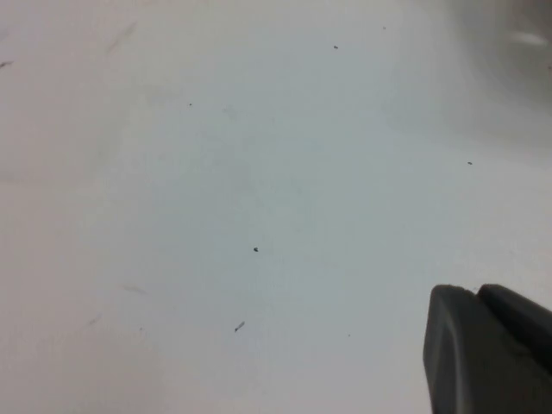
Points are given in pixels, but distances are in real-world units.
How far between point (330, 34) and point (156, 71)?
17.4 centimetres

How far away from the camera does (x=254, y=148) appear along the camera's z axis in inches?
13.86

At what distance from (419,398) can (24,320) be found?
18.0 centimetres

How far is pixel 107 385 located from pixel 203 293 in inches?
2.42

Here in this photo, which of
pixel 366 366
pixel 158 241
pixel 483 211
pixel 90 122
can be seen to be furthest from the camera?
pixel 90 122

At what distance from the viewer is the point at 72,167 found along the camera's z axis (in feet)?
1.058

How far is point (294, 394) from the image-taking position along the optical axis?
0.225m

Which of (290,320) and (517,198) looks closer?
(290,320)

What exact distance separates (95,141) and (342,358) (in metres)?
0.214

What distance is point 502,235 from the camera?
30.8 cm

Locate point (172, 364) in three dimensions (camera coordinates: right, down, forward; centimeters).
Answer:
(-4.4, 6.4, 23.1)

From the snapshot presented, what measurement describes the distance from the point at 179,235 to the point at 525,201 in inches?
8.51

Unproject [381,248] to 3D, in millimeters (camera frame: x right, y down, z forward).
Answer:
(61, 17, 293)

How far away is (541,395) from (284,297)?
7.69 inches

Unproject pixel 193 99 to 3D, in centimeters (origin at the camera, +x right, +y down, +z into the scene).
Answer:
(-5.9, -8.9, 39.0)

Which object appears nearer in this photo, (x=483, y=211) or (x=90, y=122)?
(x=483, y=211)

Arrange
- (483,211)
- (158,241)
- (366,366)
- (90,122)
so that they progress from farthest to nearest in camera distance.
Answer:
(90,122)
(483,211)
(158,241)
(366,366)

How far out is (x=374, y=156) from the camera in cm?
35.6

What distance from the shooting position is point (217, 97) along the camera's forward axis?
39.6 centimetres

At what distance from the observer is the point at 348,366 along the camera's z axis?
23.7 centimetres

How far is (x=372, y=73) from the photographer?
1.448ft

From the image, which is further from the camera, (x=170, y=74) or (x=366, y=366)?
(x=170, y=74)

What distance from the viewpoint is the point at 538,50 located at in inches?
19.66
